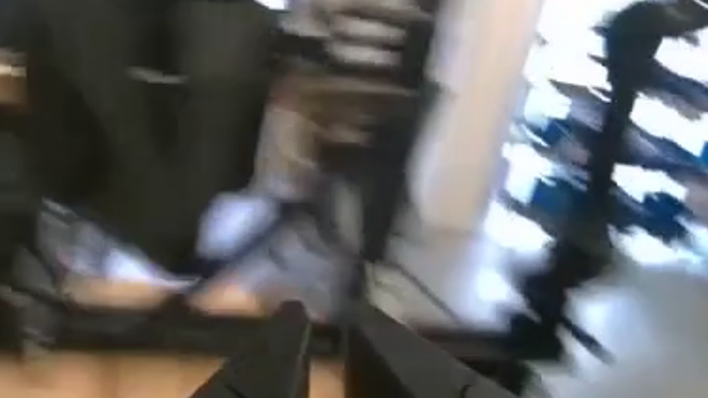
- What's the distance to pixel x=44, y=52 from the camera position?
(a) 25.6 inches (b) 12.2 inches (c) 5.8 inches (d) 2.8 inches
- c
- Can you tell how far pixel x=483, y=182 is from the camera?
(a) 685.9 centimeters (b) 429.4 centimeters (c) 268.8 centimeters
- b
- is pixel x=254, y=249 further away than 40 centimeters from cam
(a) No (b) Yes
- b
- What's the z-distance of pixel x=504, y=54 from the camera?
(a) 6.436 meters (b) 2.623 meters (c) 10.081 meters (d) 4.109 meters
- d
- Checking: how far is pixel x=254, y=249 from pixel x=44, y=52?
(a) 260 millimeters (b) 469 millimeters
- b
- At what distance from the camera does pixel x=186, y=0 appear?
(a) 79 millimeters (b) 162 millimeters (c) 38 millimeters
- b
